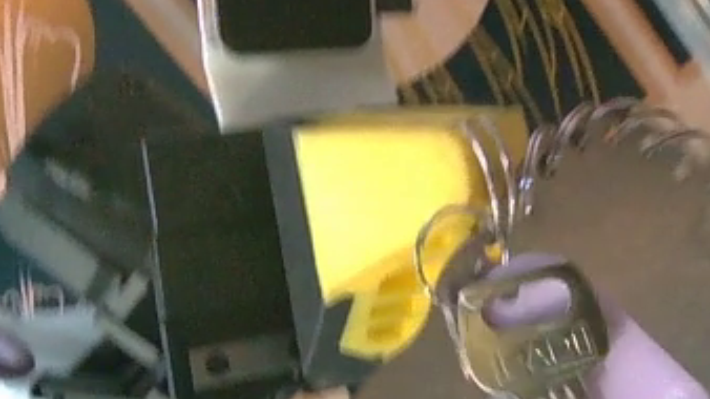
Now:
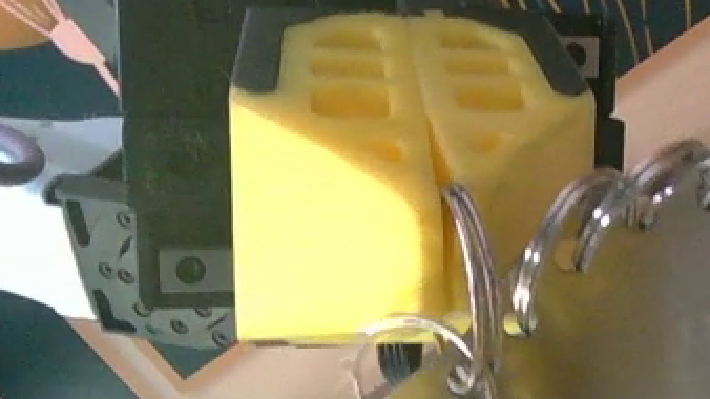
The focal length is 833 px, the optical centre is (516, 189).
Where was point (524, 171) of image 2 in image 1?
moved
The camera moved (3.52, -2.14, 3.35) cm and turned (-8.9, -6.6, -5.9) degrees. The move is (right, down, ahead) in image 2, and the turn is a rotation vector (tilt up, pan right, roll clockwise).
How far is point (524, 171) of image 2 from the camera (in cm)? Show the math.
Match in image 1: it moved, so can't triangulate
Estimated depth ~ 10.3 cm
